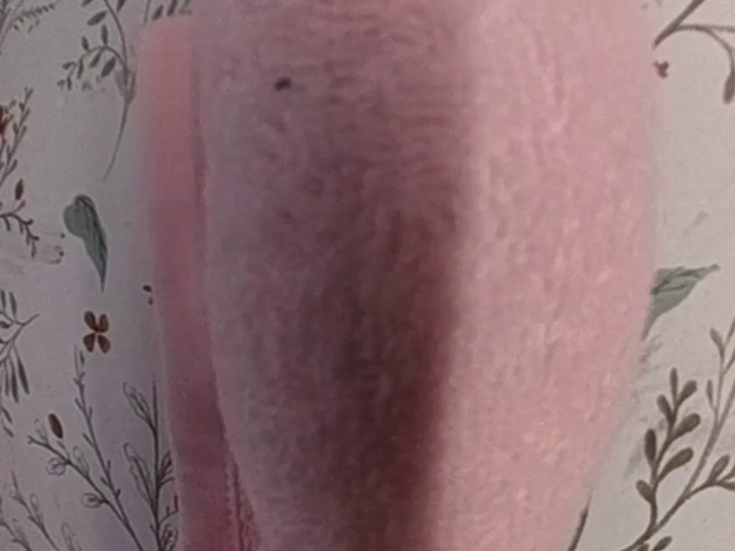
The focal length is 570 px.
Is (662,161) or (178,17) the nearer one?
(662,161)

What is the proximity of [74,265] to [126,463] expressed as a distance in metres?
0.058

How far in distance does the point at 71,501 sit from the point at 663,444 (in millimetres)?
170

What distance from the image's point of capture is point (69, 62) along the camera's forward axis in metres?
0.153

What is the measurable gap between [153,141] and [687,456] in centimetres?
14.5

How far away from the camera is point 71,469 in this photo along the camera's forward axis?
157 mm

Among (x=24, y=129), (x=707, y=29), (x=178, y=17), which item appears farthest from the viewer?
(x=24, y=129)

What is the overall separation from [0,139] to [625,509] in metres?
0.212

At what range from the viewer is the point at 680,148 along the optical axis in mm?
98

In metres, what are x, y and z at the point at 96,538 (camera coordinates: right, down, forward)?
(-0.087, 0.083, 0.155)

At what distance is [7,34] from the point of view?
166mm

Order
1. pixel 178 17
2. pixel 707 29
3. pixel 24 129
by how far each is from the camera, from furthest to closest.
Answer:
pixel 24 129 > pixel 178 17 > pixel 707 29

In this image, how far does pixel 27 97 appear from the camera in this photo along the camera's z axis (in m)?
0.161

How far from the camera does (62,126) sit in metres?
0.154

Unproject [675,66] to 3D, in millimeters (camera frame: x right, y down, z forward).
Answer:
(61, -42, 97)

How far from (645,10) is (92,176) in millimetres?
146

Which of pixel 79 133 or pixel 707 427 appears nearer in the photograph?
pixel 707 427

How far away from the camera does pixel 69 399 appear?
0.509ft

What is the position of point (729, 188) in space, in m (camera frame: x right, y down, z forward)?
(0.070, -0.017, 0.095)

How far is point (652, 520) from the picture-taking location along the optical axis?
0.101m

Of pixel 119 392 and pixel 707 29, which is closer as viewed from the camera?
pixel 707 29

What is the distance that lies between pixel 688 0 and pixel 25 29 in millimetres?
200

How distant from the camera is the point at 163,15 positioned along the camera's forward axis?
0.140 meters
